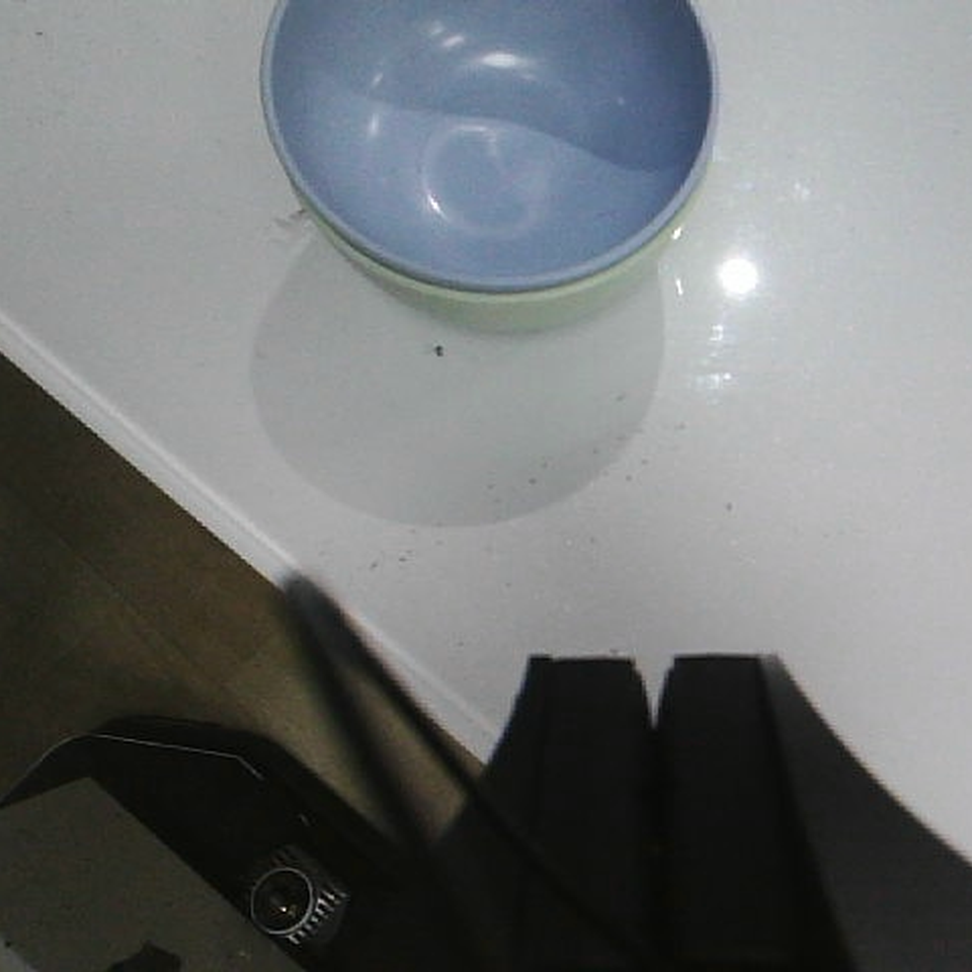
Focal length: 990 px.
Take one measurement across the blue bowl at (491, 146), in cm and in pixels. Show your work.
Actual size ≈ 12.7 cm
Edges: (276, 146), (707, 146)
Size in the image = 707 - 276 = 431 px
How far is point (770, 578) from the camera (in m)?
0.33
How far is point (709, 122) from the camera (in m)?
0.31
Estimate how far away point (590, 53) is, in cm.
35.0
